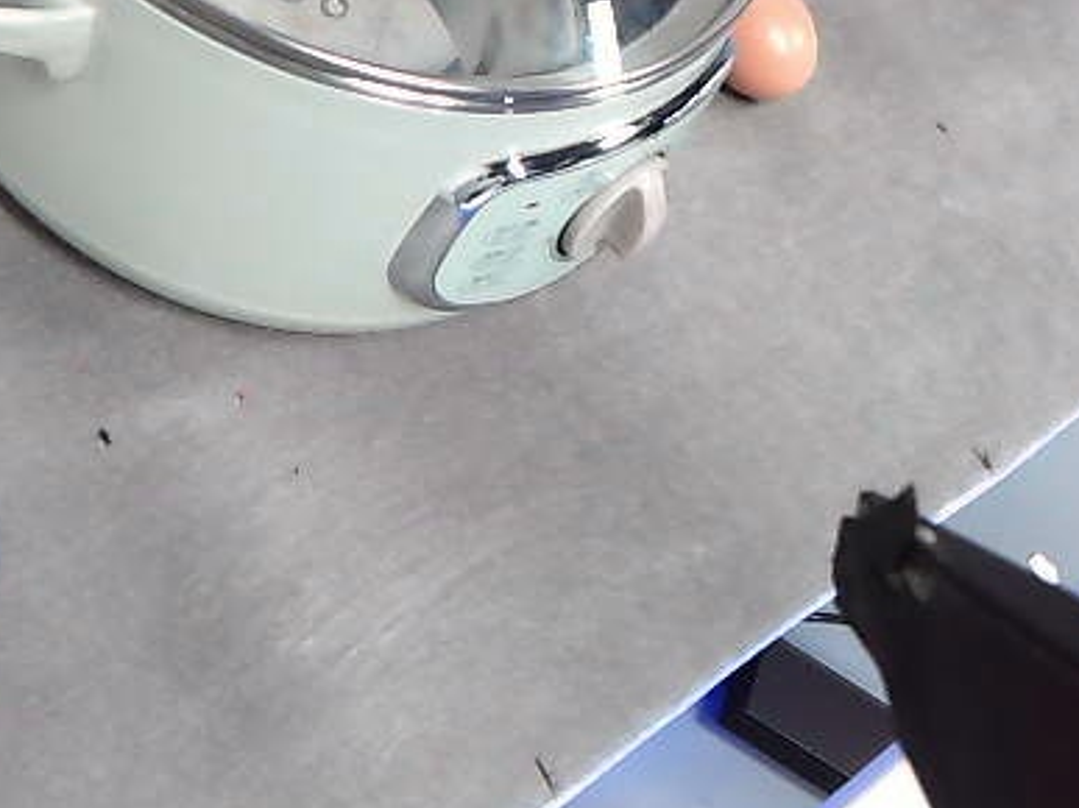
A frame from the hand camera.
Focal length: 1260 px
At what distance from the camera does the egg appear? In mm, please.
517 mm
How much jaw opening does the knob at <620, 215> require? In mm, please.
34 mm
Could you tell me how far apart the egg at <776, 32> and the knob at <620, 215> really are? In mm, please.
201 mm
